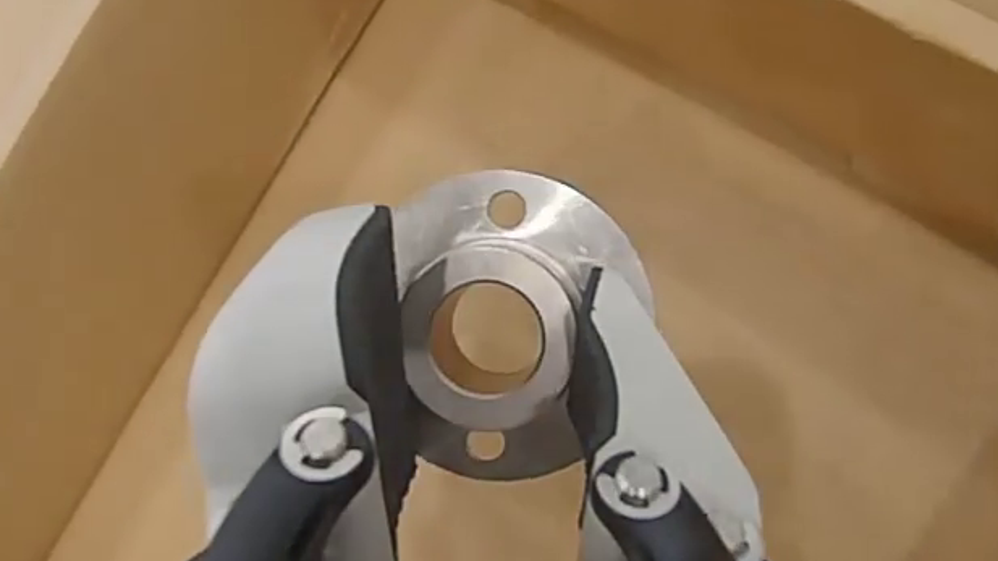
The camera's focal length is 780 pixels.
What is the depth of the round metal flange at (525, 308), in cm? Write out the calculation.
True size ≈ 5.2 cm
Opposite edges: (515, 172), (539, 476)
Size in the image = √((539 − 515)² + (476 − 172)²) = 305 px
Depth = focal length × true size ÷ size in the image = 780 × 5.2 ÷ 305 = 13.3 cm
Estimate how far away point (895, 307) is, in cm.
16.9
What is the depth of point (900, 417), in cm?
16.7
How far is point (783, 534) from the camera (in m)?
0.17
